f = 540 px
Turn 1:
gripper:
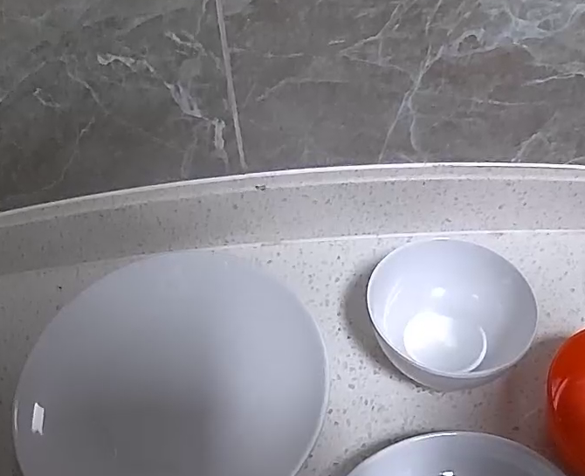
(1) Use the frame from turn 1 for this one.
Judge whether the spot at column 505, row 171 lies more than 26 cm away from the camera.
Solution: yes
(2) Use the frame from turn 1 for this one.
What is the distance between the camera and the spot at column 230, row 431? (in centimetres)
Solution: The camera sees the spot at column 230, row 431 at a depth of 31.6 cm.
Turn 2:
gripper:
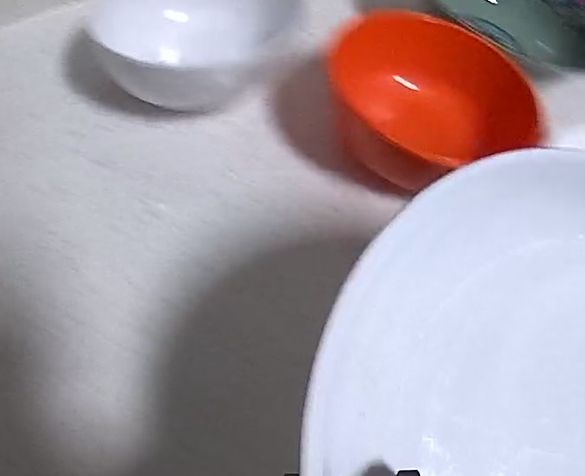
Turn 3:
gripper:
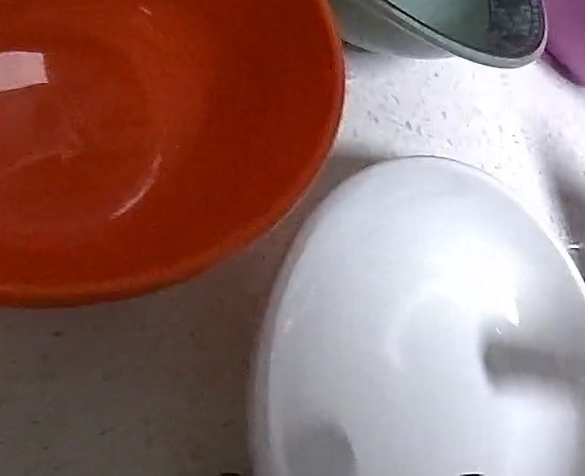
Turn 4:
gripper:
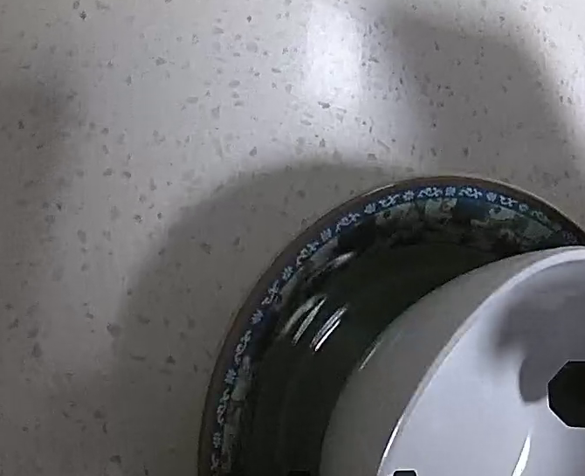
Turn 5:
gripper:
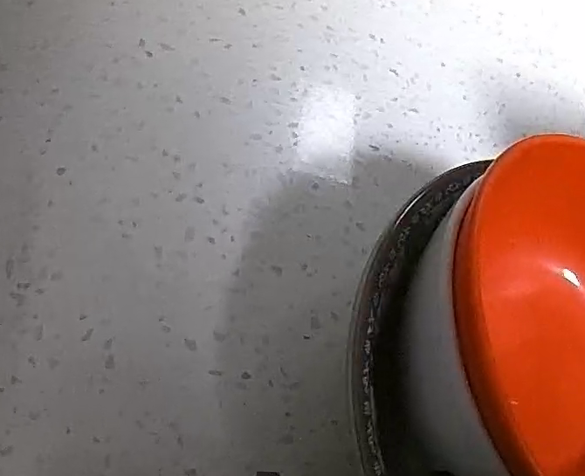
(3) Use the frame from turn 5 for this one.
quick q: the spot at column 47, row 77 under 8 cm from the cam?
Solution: no
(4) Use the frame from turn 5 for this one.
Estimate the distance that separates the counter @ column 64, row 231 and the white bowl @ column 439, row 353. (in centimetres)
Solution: Going straight from the counter @ column 64, row 231 to the white bowl @ column 439, row 353 covers 11.0 cm.
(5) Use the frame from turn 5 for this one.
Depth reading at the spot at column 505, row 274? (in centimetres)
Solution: Measured from the camera, the spot at column 505, row 274 is 15.3 cm away.
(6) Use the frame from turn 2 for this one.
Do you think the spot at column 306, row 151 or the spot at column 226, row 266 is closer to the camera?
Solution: Checking the spot at column 306, row 151 against the spot at column 226, row 266, the one with less depth is the spot at column 226, row 266.
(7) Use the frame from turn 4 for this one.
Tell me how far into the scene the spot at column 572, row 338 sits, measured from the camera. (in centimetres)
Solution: Measured from the camera, the spot at column 572, row 338 is 14.6 cm away.
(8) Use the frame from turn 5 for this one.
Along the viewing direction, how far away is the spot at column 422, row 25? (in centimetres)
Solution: The distance between the camera and the spot at column 422, row 25 comes out to 24.8 cm.
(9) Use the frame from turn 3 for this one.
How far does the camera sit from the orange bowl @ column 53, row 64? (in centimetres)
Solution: The photo places the orange bowl @ column 53, row 64 at a depth of 10.3 cm.
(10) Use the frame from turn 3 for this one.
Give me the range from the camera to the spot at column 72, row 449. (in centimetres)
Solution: As far as I can tell, the spot at column 72, row 449 is 7.7 cm from the camera.
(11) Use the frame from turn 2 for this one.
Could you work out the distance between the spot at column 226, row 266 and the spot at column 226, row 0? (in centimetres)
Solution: A straight line from the spot at column 226, row 266 to the spot at column 226, row 0 would be 17.1 cm long.
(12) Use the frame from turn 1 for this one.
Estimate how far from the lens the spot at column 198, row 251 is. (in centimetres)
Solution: From where the picture was taken, the spot at column 198, row 251 is about 43.0 cm away.
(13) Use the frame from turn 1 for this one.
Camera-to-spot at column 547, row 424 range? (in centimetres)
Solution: The distance between the camera and the spot at column 547, row 424 comes out to 29.9 cm.
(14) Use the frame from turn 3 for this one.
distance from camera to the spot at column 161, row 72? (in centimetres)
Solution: From the lens, the spot at column 161, row 72 is about 11.4 cm away.
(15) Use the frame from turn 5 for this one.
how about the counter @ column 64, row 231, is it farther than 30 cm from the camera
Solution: no
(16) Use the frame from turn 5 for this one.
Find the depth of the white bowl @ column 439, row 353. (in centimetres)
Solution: The camera is separated from the white bowl @ column 439, row 353 by 10.7 cm.
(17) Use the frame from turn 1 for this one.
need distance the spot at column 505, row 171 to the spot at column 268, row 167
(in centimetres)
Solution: The estimated distance from the spot at column 268, row 167 to the spot at column 505, row 171 is 17.9 cm.
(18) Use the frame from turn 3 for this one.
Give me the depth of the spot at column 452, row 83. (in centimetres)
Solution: The photo places the spot at column 452, row 83 at a depth of 17.1 cm.
